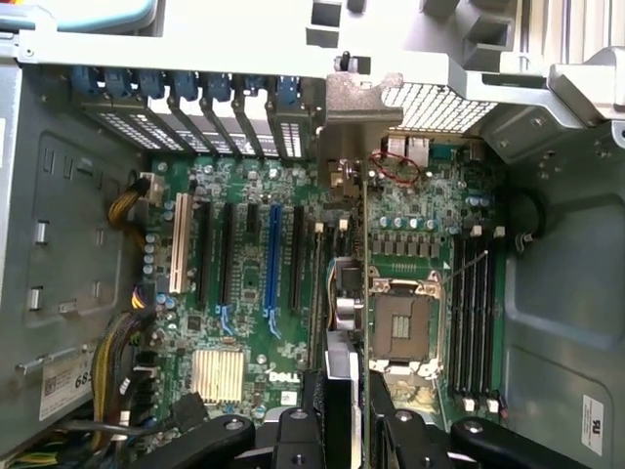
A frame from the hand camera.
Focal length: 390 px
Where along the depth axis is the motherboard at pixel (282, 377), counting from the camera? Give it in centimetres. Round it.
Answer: 34 centimetres
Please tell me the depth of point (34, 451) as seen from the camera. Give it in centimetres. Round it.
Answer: 25 centimetres
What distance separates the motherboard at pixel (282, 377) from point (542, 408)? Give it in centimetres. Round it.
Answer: 20 centimetres
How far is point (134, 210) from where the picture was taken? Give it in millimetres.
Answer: 331 millimetres
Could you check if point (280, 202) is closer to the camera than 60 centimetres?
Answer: yep
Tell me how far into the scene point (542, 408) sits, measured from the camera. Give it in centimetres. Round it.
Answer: 28 centimetres
